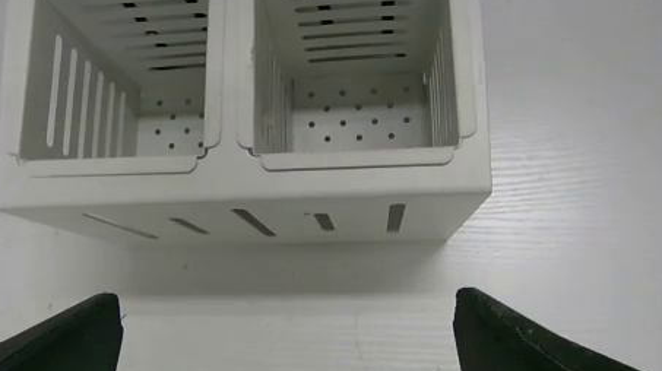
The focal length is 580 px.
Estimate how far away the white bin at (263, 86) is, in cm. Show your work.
Real size ≈ 18.3 cm
Edges: (3, 107), (483, 77)
Size in the image = sqrt((483 - 3)^2 + (107 - 77)^2) = 481 px
Depth = focal length * real size / size in the image = 580 * 18.3 / 481 = 22.1 cm
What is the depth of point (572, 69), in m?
0.333
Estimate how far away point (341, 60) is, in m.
0.310
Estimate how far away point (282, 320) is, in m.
0.330
